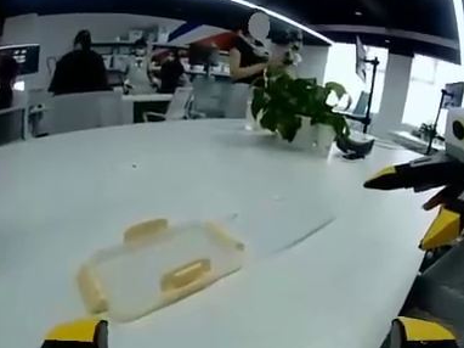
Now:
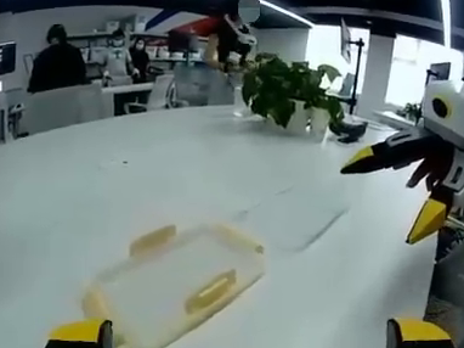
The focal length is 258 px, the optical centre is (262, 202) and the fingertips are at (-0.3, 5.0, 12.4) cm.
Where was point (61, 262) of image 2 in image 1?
[64, 244]
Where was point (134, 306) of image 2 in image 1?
[121, 283]
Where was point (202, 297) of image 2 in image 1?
[177, 276]
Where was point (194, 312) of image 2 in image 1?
[170, 289]
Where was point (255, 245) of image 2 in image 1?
[236, 242]
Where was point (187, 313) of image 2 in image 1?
[163, 289]
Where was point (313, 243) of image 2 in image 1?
[296, 245]
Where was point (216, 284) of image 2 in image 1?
[191, 267]
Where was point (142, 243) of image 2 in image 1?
[135, 232]
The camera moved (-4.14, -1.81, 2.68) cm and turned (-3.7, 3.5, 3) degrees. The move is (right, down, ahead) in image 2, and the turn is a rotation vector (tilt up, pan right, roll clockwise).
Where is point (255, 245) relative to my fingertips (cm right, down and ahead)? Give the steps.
Match in image 1: (236, 242)
Lens distortion: small
Without the rotation = (236, 242) rotated by (3.7, -3.5, -3) degrees = (222, 227)
Parallax in x = 222 - 255 = -33 px
Pixels from centre = 222 - 262 = -40 px
Depth = (focal length · move right - pixels from centre · move ahead) / parallax = (258 · (-4.14) - (-40) · 2.68) / (-33) = (-1068.12 - (-107.2)) / (-33) = -960.92 / (-33) = 29.1 cm
Right of the camera = (x - centre x) · depth / focal length = (255 - 262) · 29.1 / 258 = -0.8 cm
Down from the camera = (y - centre y) · depth / focal length = (245 - 202) · 29.1 / 258 = 4.8 cm
Offset = (right, down, depth) - fingertips = (-0.8, 4.8, 29.1) - (-0.3, 5.0, 12.4) = (-0.5, -0.2, 16.7) cm
Between the fingers? no
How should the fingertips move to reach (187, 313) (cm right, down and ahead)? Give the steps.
Match in image 1: (163, 289)
Lens distortion: too large to triangulate
Depth by eye ≈ 19.9 cm
Right of the camera ≈ -6.4 cm
Down from the camera ≈ 9.4 cm
Offset = (right, down, depth) - fingertips = (-6.4, 9.4, 19.9) - (-0.3, 5.0, 12.4) = (-6.1, 4.4, 7.5) cm
Between the fingers? no
